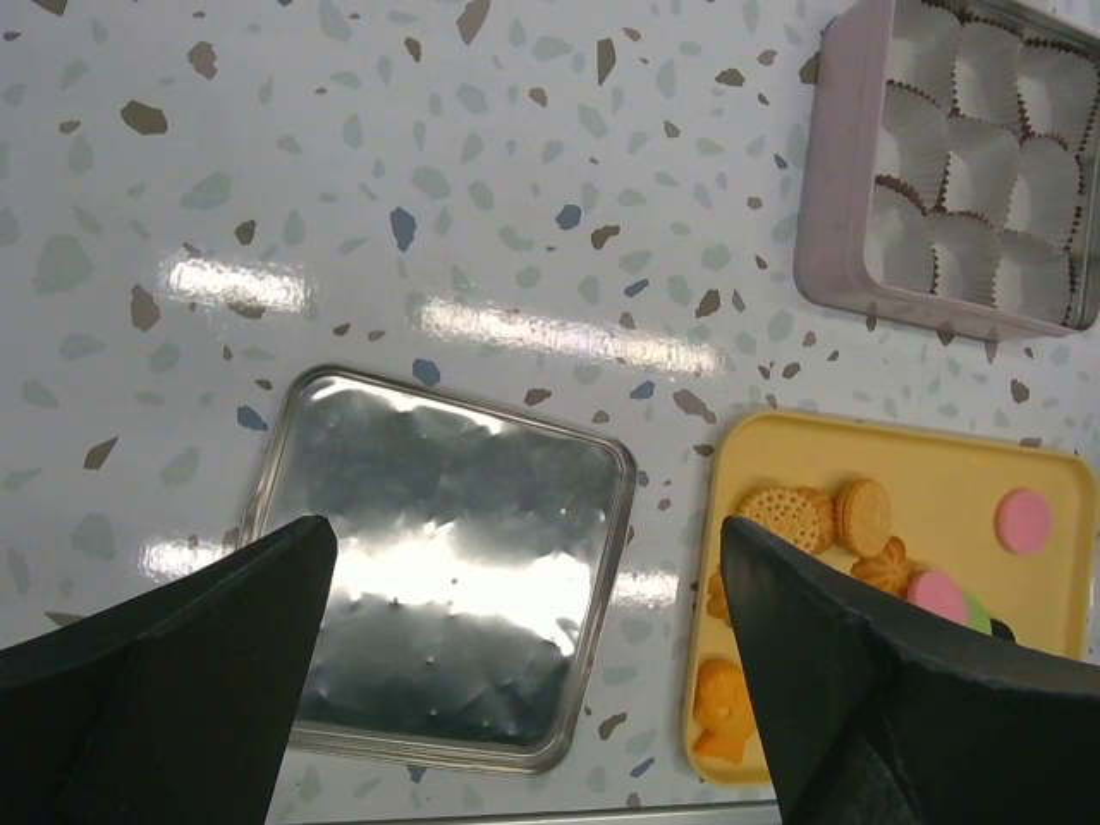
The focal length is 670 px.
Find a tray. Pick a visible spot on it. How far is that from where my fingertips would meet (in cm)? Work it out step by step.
Where the fingertips would meet: pixel (523, 528), depth ≈ 14.8 cm
Tray: pixel (478, 516), depth ≈ 35.1 cm
Ahead = object depth - fingertip depth = 35.1 - 14.8 = 20.3 cm
Right of the fingertips ≈ -3.5 cm
Down from the fingertips ≈ 2.7 cm
Straight-line distance = sqrt(ahead^2 + right^2 + down^2) = sqrt(20.3^2 + (-3.5)^2 + 2.7^2) = 20.8 cm
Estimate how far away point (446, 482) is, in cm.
34.5
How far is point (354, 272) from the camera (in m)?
0.331
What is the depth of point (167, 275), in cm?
30.6
